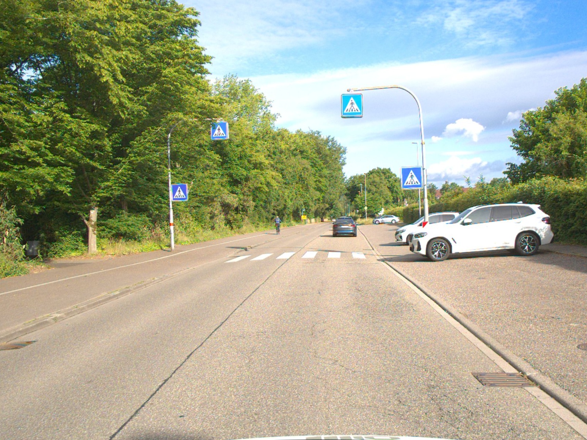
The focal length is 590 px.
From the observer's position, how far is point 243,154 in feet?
186

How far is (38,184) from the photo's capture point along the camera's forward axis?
19183 mm

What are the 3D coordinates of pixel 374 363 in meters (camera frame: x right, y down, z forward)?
(0.88, 1.48, 6.41)

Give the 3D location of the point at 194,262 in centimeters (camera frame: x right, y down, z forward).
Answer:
(-415, 170, 2517)

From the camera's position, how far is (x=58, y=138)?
2209cm

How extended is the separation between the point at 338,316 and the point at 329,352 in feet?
8.57

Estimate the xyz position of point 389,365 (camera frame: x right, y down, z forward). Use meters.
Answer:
(1.03, 1.50, 6.35)

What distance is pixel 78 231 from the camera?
27.3m

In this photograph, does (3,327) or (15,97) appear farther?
(15,97)

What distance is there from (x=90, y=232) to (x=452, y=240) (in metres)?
15.7

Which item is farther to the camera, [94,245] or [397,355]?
[94,245]

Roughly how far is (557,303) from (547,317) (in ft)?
4.21

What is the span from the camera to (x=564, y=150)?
29685mm

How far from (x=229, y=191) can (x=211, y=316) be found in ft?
149

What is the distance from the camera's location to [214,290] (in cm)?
1389

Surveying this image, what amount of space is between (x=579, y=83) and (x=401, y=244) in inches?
789

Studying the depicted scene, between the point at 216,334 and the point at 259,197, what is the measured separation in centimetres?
6058

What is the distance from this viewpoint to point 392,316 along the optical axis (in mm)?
9624

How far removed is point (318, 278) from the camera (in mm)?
15576

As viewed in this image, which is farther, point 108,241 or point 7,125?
point 108,241

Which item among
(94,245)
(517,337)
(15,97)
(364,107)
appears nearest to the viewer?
(517,337)

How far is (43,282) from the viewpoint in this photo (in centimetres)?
1677

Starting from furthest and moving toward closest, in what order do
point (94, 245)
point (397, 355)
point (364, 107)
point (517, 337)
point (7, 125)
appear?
point (94, 245), point (364, 107), point (7, 125), point (517, 337), point (397, 355)
